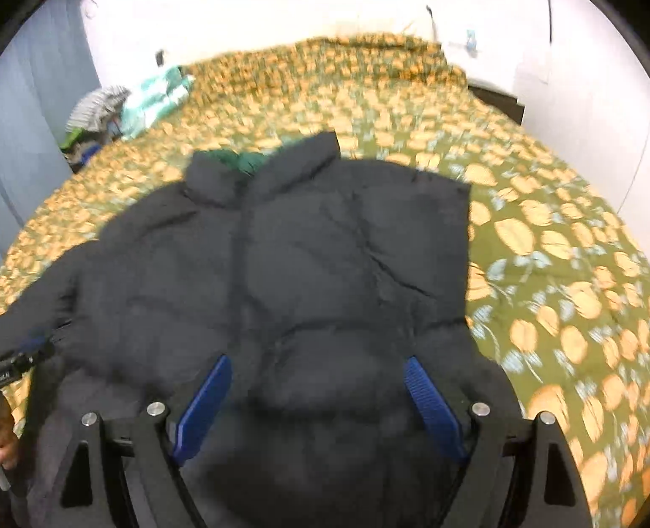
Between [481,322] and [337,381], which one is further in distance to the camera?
[481,322]

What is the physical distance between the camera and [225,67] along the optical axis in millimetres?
970

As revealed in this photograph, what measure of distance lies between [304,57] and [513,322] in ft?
3.913

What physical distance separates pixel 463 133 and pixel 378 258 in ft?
1.255

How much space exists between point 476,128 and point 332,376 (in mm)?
527

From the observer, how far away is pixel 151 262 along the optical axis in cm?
22.1

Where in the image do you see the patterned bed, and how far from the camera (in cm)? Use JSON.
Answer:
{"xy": [533, 244], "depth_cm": 21.2}

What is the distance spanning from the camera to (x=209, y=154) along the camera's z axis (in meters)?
0.319

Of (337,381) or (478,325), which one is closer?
(337,381)

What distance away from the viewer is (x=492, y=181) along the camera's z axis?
0.278m

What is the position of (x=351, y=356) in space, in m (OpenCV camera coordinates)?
(0.015, 0.052, 0.140)

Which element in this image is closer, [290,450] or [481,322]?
[290,450]

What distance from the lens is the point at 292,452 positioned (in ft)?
0.338

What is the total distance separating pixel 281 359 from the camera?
0.144 meters

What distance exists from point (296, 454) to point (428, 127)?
1.681 ft

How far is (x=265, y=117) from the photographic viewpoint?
1.946 ft

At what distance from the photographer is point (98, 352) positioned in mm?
152

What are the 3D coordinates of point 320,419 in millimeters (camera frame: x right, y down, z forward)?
(-2, 78, 116)
